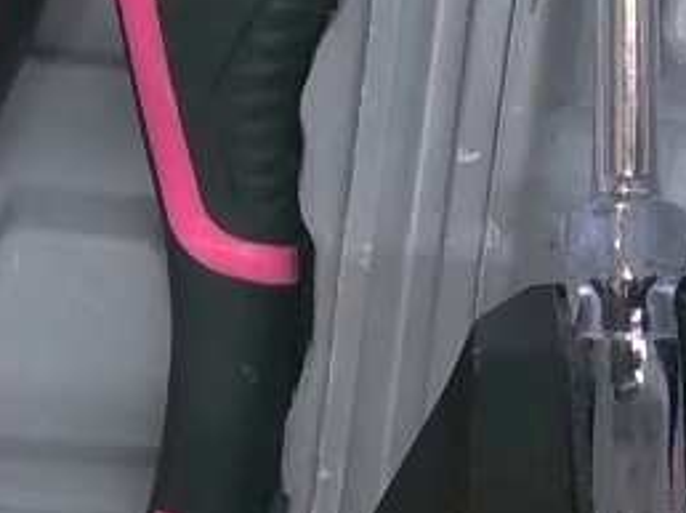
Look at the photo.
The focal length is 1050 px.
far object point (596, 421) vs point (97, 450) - point (97, 450)
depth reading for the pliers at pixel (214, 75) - 10.2 centimetres
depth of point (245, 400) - 10.7 centimetres
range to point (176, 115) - 10.3 centimetres
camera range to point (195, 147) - 10.3 centimetres
